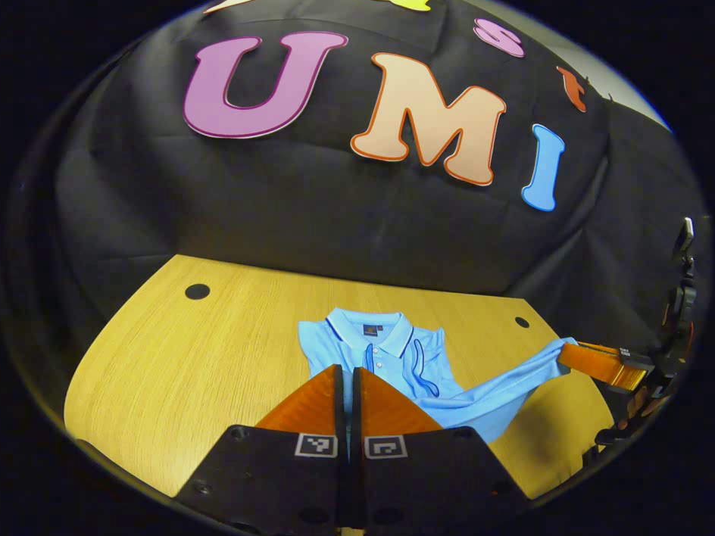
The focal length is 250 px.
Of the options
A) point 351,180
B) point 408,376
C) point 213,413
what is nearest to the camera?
point 213,413

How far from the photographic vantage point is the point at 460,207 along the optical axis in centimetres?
47.0

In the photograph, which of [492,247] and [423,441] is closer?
[423,441]

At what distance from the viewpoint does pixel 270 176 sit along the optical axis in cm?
40.0

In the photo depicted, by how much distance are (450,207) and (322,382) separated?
1.533ft

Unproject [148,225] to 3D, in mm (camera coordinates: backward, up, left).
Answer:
(-395, 115, 482)

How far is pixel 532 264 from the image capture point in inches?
24.14

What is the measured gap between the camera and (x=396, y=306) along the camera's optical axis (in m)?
0.523

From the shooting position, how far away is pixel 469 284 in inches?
24.43

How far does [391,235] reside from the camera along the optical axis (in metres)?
0.510

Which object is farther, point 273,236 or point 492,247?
point 492,247

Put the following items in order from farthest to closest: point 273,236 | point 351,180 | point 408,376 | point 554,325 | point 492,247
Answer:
point 554,325
point 492,247
point 273,236
point 351,180
point 408,376

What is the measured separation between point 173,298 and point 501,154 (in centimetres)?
75.7

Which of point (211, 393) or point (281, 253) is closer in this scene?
point (211, 393)

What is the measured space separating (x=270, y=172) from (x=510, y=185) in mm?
518

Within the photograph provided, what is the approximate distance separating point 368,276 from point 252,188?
34.2 cm

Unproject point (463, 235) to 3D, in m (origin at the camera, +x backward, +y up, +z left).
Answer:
(-0.517, 0.085, -0.246)

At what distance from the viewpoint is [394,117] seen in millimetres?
356

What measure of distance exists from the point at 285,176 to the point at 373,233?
22.3 centimetres

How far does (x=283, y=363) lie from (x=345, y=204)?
1.125 ft

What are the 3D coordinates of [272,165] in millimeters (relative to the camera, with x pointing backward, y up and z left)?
(-386, 214, 154)

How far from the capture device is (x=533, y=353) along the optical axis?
42.7cm

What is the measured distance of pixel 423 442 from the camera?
61 millimetres
